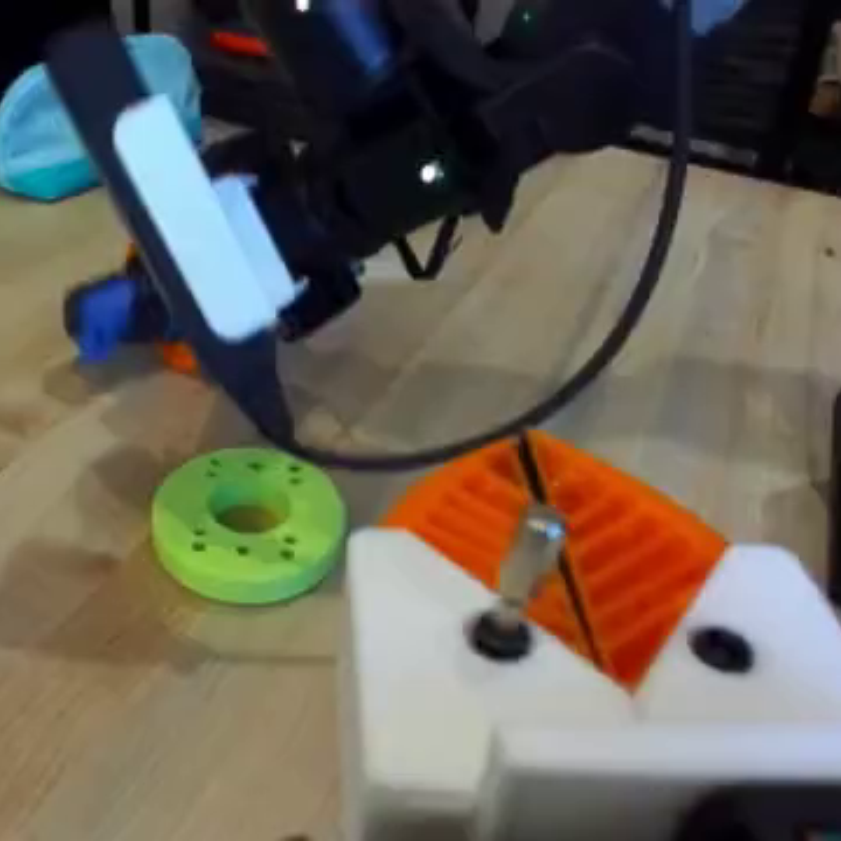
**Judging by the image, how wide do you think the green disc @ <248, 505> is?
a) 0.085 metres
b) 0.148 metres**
a)

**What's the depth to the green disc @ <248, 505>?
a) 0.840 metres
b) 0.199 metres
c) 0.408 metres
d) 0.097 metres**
c)

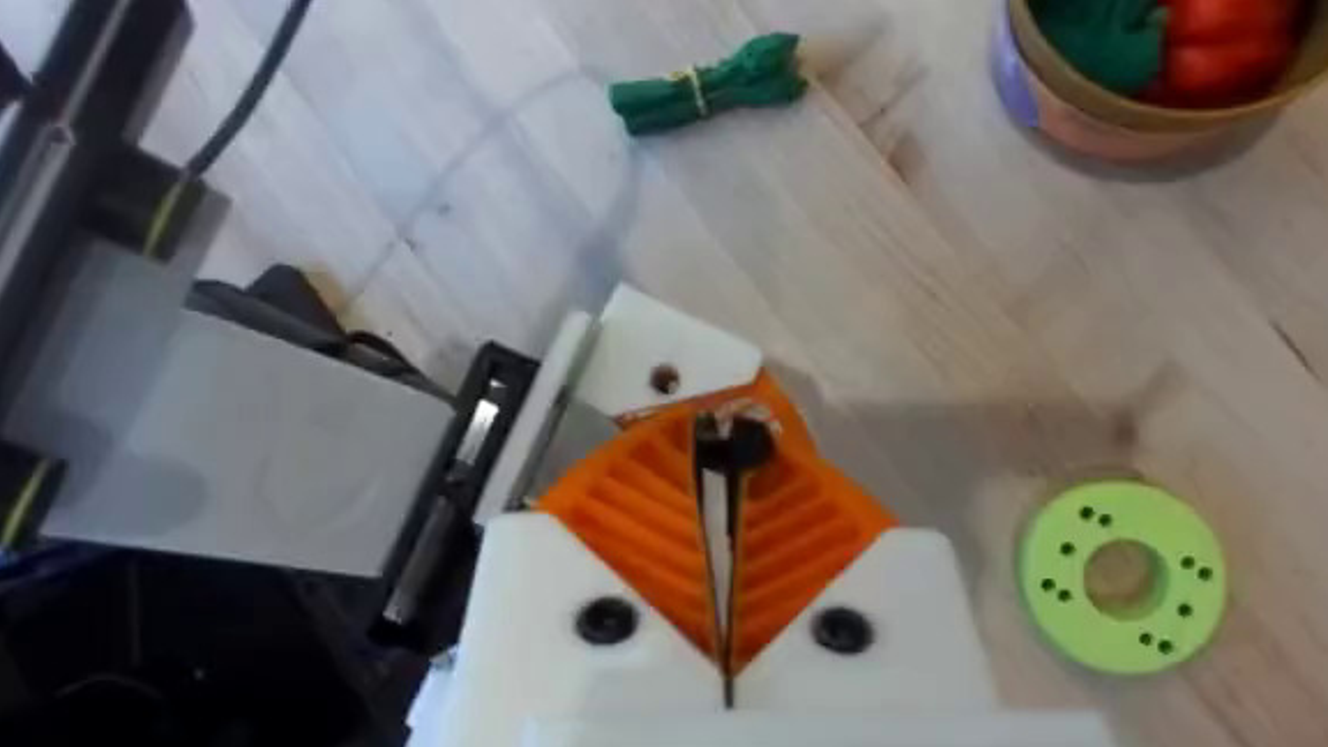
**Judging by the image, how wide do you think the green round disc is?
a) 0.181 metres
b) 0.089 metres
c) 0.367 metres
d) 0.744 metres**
b)

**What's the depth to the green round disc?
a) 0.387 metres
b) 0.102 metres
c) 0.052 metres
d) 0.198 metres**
a)

